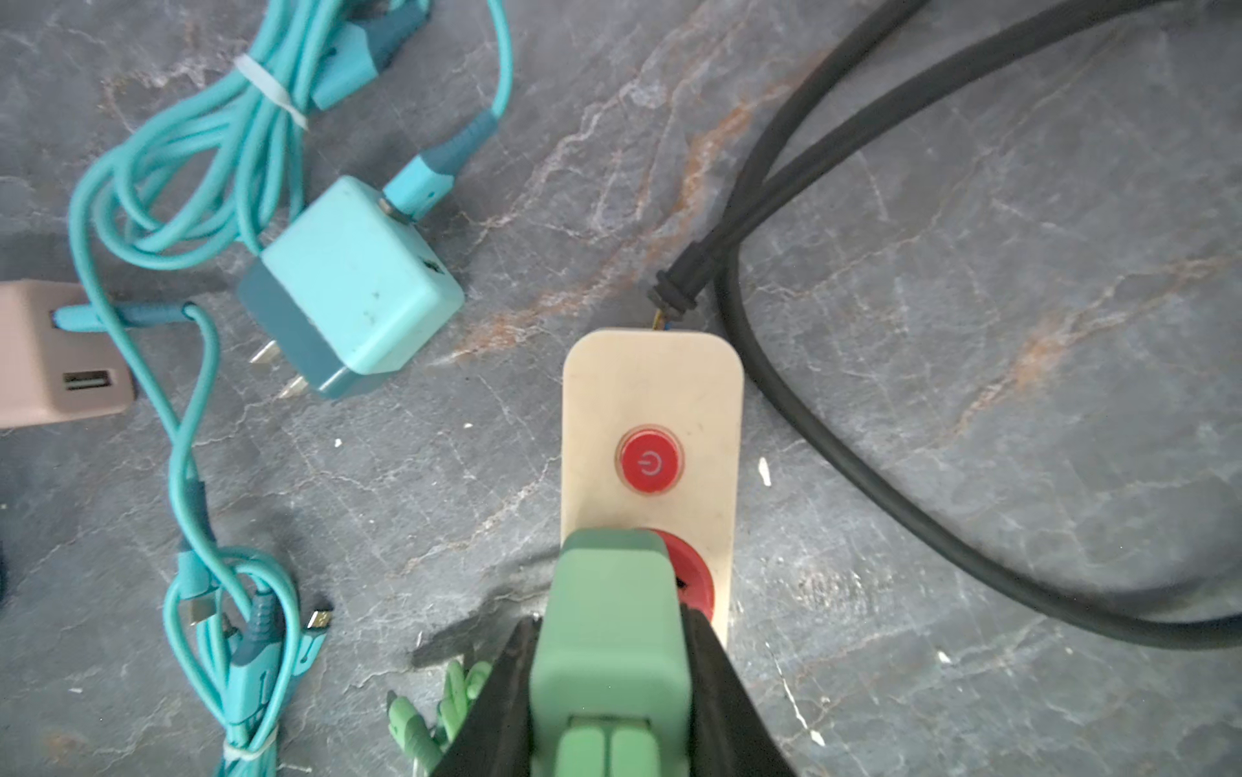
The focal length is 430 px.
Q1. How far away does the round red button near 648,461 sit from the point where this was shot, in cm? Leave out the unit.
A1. 11.2

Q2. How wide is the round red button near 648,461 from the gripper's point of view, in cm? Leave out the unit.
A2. 1.8

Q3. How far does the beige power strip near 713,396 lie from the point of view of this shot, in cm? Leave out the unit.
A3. 11.1

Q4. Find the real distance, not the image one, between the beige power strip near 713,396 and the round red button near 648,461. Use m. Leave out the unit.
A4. 0.023

